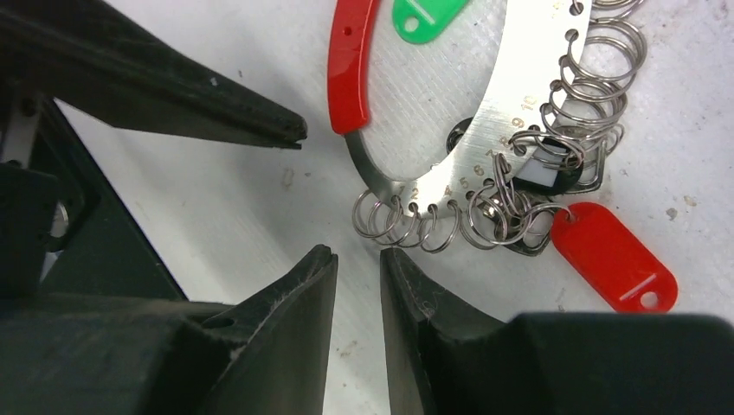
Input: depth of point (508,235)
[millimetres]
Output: 145 mm, roughly.
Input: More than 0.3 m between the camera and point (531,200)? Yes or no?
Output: No
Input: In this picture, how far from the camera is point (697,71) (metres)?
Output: I'd say 0.116 m.
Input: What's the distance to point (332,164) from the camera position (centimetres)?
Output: Roughly 17.2 cm from the viewpoint.
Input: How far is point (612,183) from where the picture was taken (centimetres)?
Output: Roughly 13.1 cm.
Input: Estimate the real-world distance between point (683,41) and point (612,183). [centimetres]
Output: My estimate is 4.8 cm.
